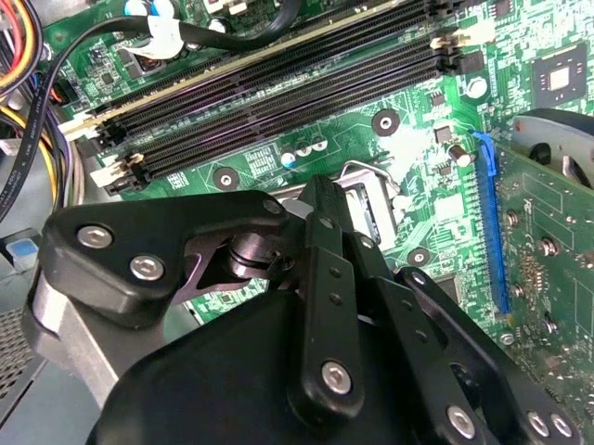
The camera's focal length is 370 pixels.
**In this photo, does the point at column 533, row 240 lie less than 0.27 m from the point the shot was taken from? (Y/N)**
Y

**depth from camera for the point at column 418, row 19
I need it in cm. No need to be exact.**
13 cm

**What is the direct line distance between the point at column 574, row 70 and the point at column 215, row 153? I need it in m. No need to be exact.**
0.15 m

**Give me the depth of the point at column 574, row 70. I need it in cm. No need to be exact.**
15 cm

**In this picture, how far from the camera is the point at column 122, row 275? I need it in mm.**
67 mm

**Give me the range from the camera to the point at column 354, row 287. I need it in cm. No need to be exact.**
9 cm

